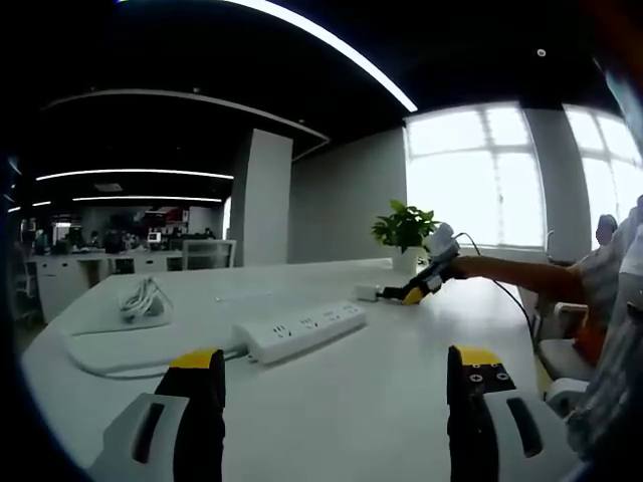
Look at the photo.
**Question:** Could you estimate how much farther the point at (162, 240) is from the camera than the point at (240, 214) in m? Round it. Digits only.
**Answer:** 1.0

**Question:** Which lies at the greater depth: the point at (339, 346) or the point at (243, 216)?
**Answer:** point at (243, 216)

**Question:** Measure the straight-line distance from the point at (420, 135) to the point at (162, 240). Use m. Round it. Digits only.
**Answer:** 5.4

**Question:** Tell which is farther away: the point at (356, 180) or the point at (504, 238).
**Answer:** point at (356, 180)

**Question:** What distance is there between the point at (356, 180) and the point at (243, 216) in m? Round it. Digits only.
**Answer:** 1.7

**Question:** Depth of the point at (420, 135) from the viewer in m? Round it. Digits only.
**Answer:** 2.3

